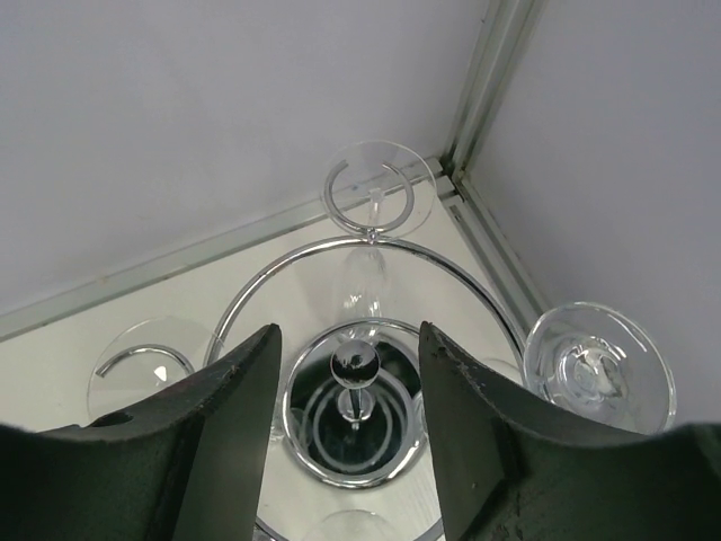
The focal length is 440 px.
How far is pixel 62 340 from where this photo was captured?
0.423m

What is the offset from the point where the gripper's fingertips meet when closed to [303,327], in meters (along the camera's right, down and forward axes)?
(-0.052, 0.032, 0.287)

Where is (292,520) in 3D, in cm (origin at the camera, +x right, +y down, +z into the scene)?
(-5.8, 20.9, 37.2)

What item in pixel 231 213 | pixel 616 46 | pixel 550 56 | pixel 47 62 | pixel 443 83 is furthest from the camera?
pixel 231 213

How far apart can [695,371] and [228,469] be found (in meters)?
0.393

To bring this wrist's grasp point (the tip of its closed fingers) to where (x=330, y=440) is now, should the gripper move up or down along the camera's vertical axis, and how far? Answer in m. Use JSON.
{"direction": "down", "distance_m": 0.129}

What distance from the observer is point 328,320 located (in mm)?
440

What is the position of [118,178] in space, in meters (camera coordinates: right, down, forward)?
(-0.197, -0.078, 0.357)

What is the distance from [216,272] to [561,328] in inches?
13.72

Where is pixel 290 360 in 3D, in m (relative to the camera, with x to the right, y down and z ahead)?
(-0.067, 0.082, 0.423)

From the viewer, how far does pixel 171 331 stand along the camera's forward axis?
0.431 meters

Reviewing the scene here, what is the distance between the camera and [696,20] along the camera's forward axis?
0.253 metres

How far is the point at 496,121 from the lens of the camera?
0.464m

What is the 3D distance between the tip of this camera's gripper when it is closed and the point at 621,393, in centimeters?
13.8

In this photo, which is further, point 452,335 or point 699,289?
point 452,335

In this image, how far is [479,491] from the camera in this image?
7.7 centimetres

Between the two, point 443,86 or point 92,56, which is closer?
point 92,56

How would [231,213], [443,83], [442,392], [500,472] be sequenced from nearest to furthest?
[500,472] → [442,392] → [443,83] → [231,213]

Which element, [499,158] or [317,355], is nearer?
[317,355]

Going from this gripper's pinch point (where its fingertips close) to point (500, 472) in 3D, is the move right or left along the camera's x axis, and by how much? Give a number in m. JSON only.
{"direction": "right", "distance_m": 0.025}

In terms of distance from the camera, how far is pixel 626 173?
1.108 feet

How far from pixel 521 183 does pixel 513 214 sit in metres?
0.045

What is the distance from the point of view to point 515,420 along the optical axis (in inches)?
2.89

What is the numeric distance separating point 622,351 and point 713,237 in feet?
0.519

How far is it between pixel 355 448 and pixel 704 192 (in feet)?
1.081

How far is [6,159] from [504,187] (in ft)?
1.485

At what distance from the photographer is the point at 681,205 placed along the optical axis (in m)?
0.305
